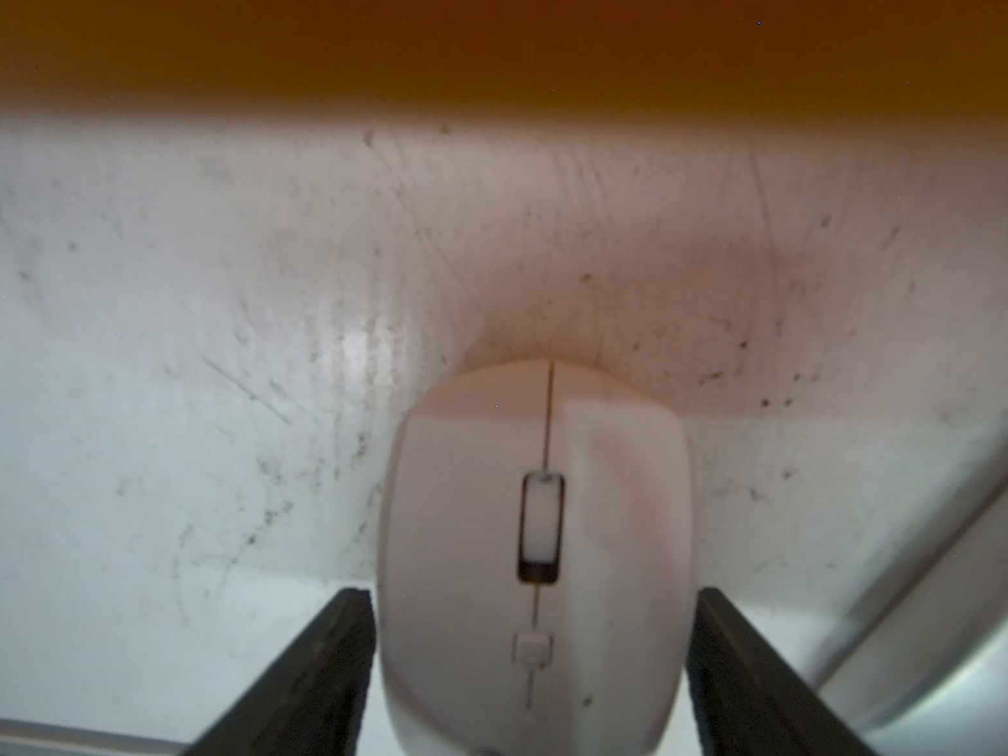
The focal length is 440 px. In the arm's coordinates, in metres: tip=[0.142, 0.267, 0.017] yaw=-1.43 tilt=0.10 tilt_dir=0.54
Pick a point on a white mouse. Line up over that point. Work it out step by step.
White mouse: pixel (538, 573)
Where the gripper would land: (548, 578)
Gap right in the picture ≈ -0.001 m
Gap up in the picture ≈ 0.026 m
Picture right, in the arm's axes = (cos(yaw), sin(yaw)) = (cos(-1.43), sin(-1.43)) = (0.140, -0.990)
Picture up, in the arm's axes = (-sin(yaw), cos(yaw)) = (0.990, 0.140)
Move = gap right · picture right + gap up · picture up = -0.001 · (0.140, -0.990) + 0.026 · (0.990, 0.140) = (0.026, 0.005) m
Target = tip + move = (0.142, 0.267) + (0.026, 0.005) = (0.168, 0.272) m
Distance to move = √(0.026² + 0.005²) = 0.026 m
Already lined up (within 0.02 m)? 0.026 ≥ 0.02, so no
